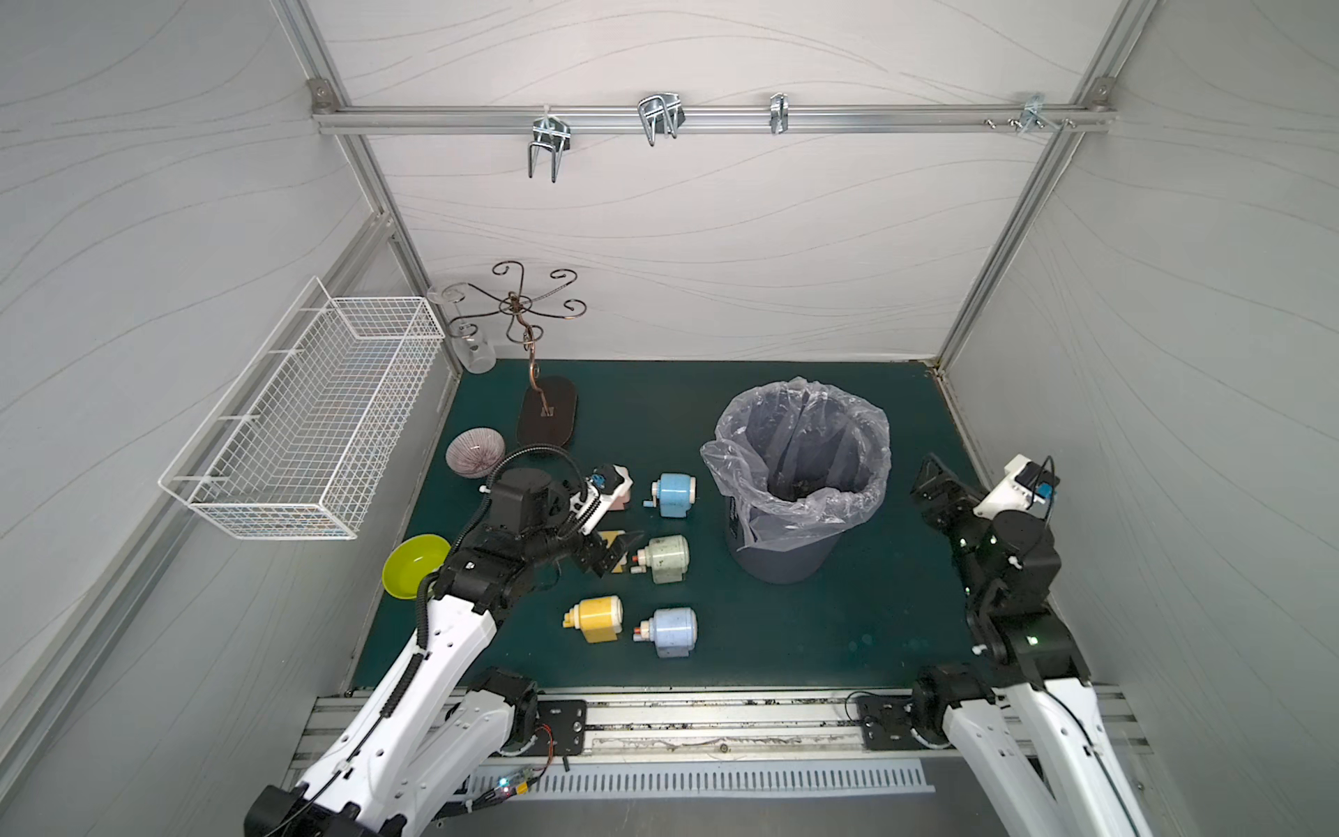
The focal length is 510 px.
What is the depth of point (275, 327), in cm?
66.7
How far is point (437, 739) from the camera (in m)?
0.553
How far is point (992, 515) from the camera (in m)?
0.638
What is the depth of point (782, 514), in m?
0.669
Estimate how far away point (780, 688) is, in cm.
79.9
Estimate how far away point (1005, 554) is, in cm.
52.7
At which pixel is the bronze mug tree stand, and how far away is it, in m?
(547, 410), 1.114 m
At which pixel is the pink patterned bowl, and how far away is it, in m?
(472, 446), 1.043 m
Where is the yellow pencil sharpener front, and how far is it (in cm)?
(600, 619), 78.1 cm
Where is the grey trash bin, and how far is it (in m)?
(792, 563), 0.898 m
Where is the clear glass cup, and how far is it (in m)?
(475, 353), 1.019 m
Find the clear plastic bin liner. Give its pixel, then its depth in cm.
(798, 458), 87.8 cm
